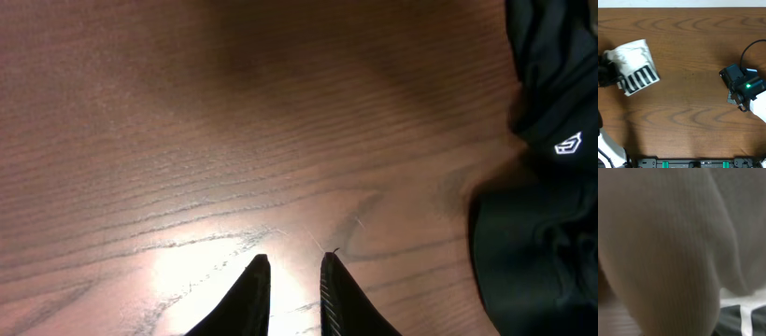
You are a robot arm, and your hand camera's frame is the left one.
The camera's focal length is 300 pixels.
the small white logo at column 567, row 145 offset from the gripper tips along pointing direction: 5.2 inches.
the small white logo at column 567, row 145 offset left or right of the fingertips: Right 7.6 inches.
